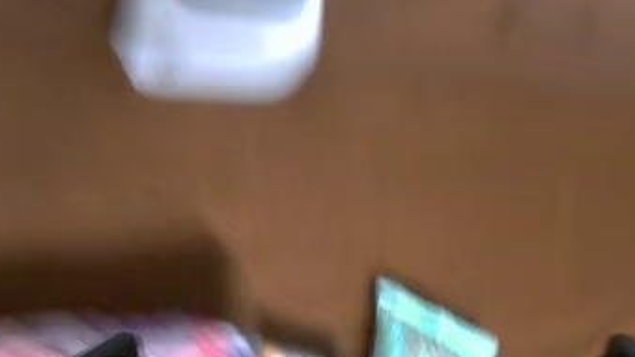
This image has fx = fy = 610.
Between the point at (127, 307) and the point at (21, 83), what's the distance?
[a] 250 mm
[b] 56 mm
[c] 118 mm
[d] 26 mm
-> c
Between the point at (370, 62) and the point at (30, 96), what's the distance?
[a] 197 mm
[b] 120 mm
[c] 73 mm
-> a
Between the point at (458, 36) and the point at (30, 247), what's the distance?
[a] 164 mm
[b] 303 mm
[c] 89 mm
-> b
Would you say the point at (458, 36) lies more than 200 mm from where the camera is?
[a] Yes
[b] No
-> a
How far does the camera sit from the point at (127, 307)?
[a] 301 mm
[b] 208 mm
[c] 143 mm
-> a
Which lies at a shorter distance from the camera: the point at (30, 247) or the point at (370, 62)?
[a] the point at (370, 62)
[b] the point at (30, 247)
-> b
Could you figure out which of the point at (21, 83) and the point at (555, 128) is farther away?
[a] the point at (21, 83)
[b] the point at (555, 128)
-> b
